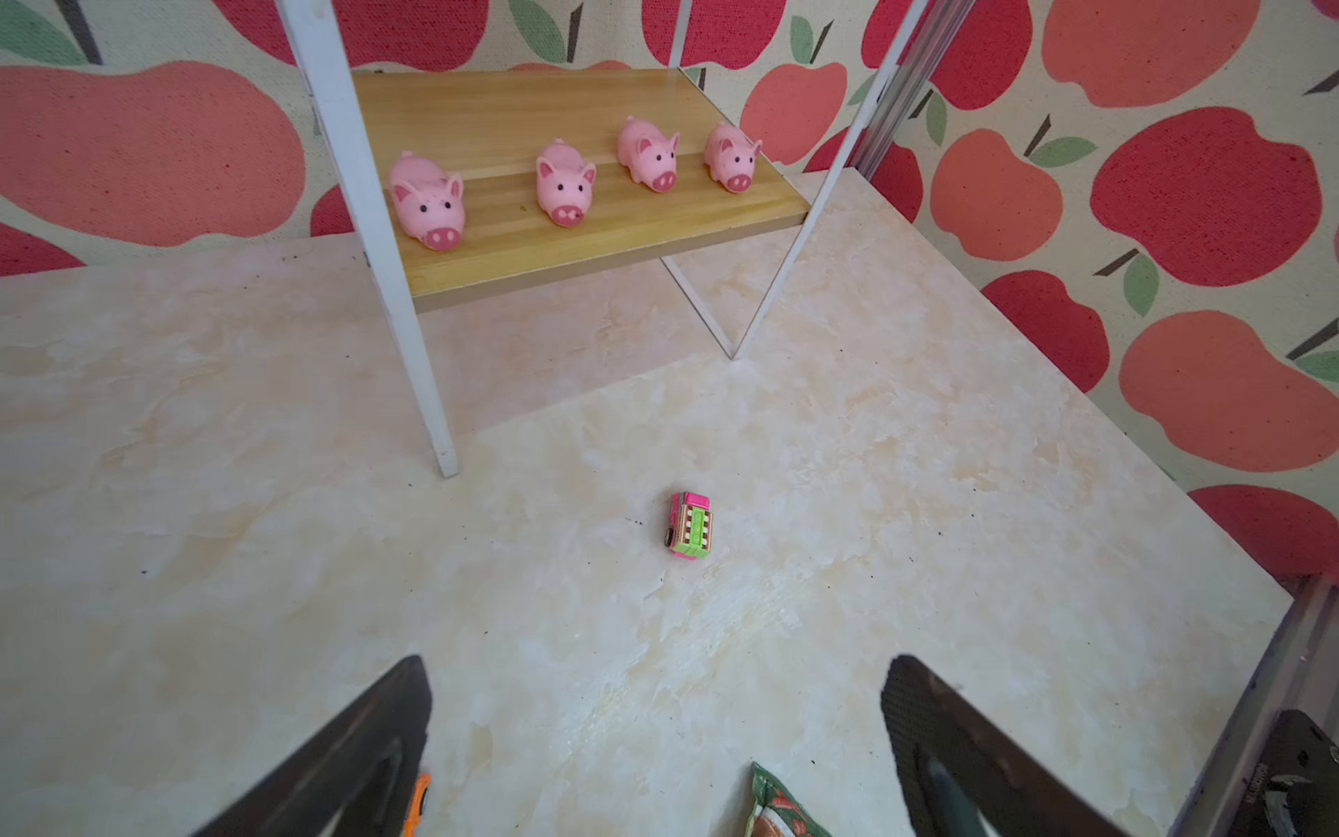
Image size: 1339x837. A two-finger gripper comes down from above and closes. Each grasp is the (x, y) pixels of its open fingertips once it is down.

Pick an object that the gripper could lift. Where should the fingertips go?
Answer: [[656, 524], [716, 538]]

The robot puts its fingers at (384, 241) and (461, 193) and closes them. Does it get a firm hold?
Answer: No

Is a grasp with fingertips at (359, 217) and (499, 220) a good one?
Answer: Yes

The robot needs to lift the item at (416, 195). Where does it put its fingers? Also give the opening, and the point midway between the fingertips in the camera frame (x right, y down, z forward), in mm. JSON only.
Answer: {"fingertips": [[386, 184], [478, 239]], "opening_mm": 60, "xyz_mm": [-120, -96, 247]}

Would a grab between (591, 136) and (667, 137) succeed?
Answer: No

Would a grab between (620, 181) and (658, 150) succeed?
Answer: Yes

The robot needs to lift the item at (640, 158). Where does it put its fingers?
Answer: [[590, 150], [695, 179]]

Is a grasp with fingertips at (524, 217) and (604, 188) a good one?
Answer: Yes

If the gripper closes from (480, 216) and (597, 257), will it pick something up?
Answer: No

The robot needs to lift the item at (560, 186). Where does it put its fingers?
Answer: [[523, 183], [609, 204]]

